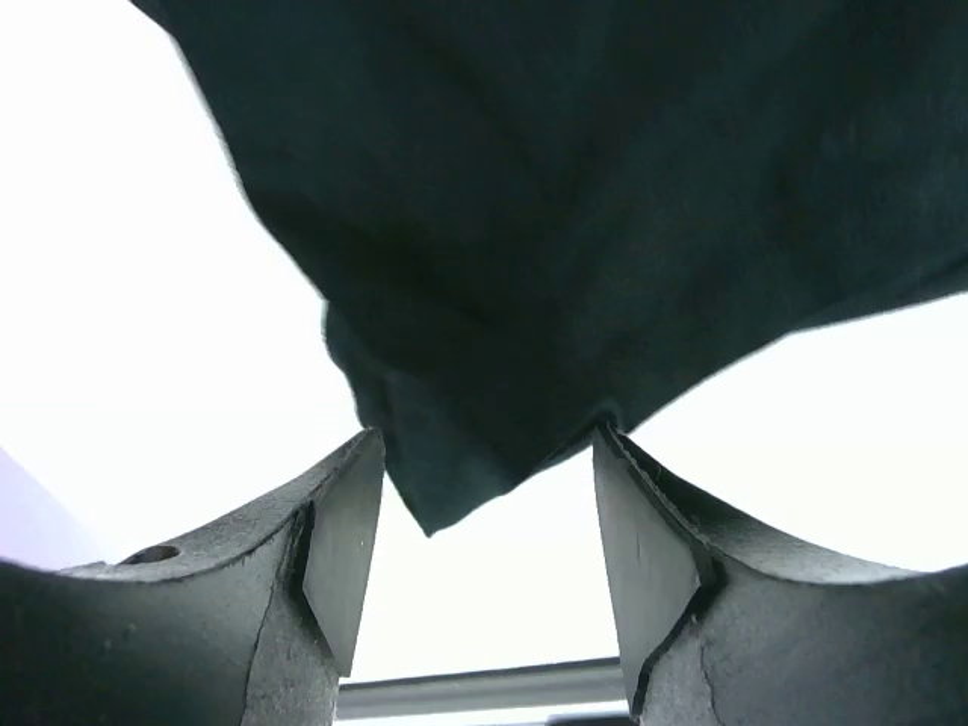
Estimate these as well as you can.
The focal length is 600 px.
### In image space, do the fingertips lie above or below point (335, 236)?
below

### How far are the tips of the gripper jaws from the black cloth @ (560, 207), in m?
~0.060 m

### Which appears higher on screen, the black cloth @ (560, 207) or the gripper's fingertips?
the black cloth @ (560, 207)

